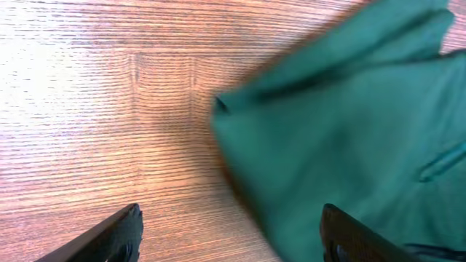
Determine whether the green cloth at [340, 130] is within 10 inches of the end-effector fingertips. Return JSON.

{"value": true}

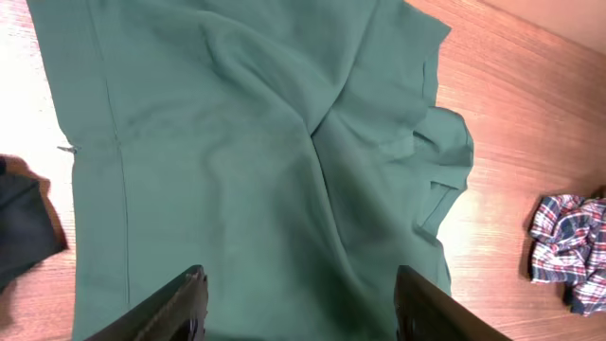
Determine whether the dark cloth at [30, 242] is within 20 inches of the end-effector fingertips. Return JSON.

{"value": true}

